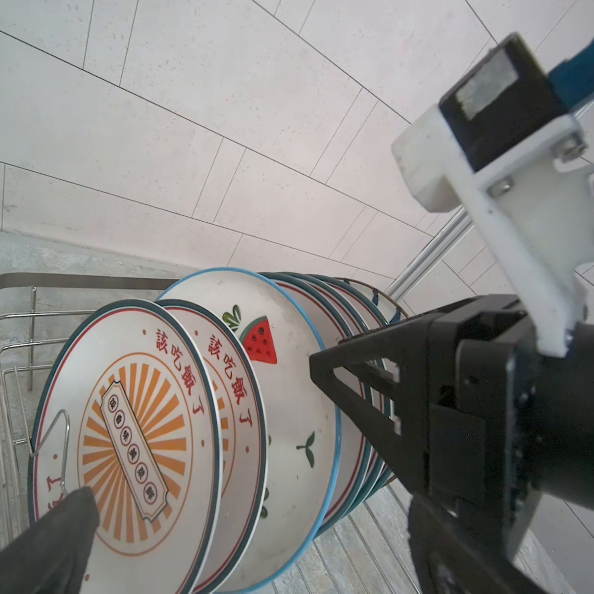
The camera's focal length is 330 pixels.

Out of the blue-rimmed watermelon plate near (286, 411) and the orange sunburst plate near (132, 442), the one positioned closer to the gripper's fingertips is the blue-rimmed watermelon plate.
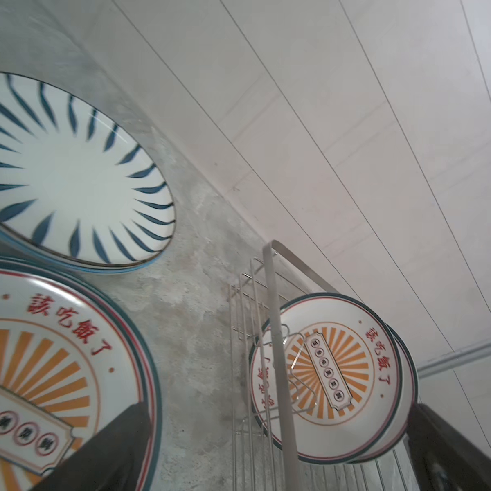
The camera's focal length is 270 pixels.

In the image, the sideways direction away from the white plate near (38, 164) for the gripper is right.
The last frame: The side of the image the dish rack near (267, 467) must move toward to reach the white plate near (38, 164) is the left.
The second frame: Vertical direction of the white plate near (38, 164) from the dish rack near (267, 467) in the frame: up
